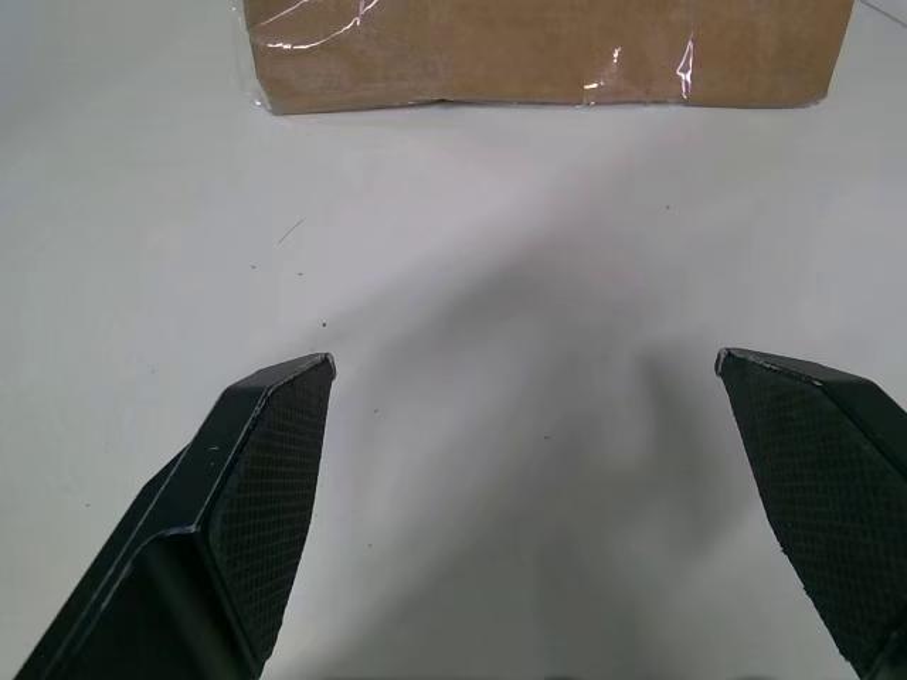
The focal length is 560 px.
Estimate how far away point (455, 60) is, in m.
0.190
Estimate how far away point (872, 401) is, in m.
0.072
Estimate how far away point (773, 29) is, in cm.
19.0
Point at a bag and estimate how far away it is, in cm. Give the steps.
Pixel: (544, 53)
Opposite edges: (252, 57), (836, 57)
Size in the image = 836 - 252 = 584 px
True size ~ 20.5 cm
Depth = focal length * true size / size in the image = 560 * 20.5 / 584 = 19.7 cm
